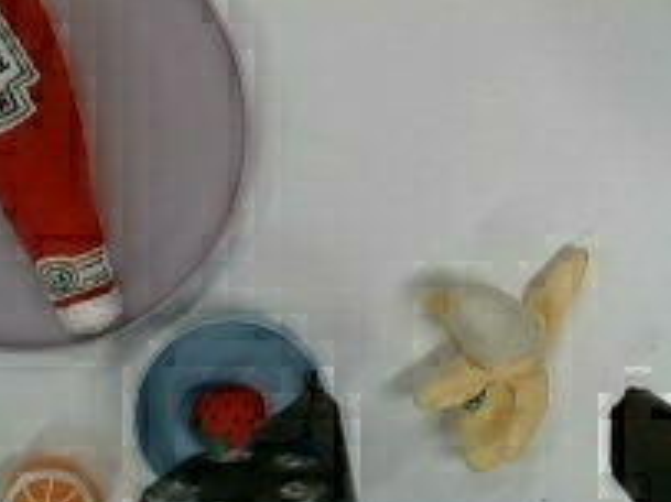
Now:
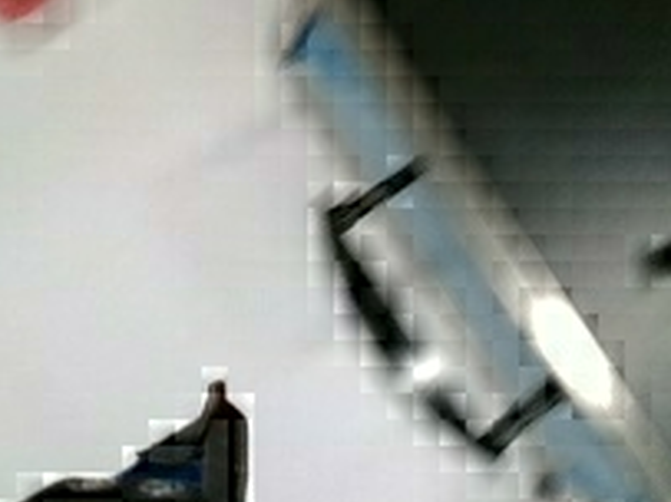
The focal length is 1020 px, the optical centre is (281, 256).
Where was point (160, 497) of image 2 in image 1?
on the gripper
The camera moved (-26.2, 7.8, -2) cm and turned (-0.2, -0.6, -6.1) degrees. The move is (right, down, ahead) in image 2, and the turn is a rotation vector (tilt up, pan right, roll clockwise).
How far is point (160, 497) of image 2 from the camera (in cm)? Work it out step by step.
Same point in image 1: it moves with the camera, so can't triangulate
Depth by eye ≈ 12.3 cm
